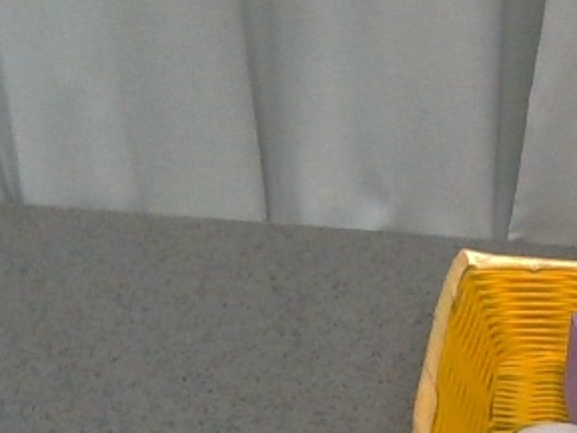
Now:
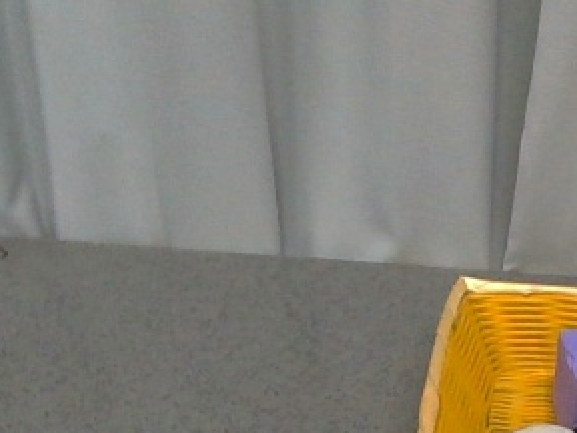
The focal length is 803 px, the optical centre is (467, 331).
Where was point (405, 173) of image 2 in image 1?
[401, 133]
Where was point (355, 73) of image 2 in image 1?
[345, 20]
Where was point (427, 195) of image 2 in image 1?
[425, 158]
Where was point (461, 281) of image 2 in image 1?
[463, 255]
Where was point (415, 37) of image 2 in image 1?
out of view
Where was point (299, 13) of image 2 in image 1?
out of view
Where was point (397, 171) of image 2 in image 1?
[392, 131]
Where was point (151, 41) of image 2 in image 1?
out of view
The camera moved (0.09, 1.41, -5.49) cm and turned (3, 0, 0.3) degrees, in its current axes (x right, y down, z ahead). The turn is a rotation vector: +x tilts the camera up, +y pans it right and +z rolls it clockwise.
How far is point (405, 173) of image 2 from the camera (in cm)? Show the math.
Match in image 1: (401, 133)
Lens distortion: small
With the camera's turn undone = (401, 133) rotated by (-3, 0, -0.3) degrees = (401, 177)
Parallax in x = 401 - 405 = -4 px, too small to triangulate
Depth ~ 66.5 cm
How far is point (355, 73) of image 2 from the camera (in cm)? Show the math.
Match in image 1: (345, 20)
Lens distortion: small
With the camera's turn undone = (345, 20) rotated by (-3, 0, -0.3) degrees = (346, 68)
Parallax in x = 346 - 355 = -9 px, too small to triangulate
Depth ~ 62.6 cm
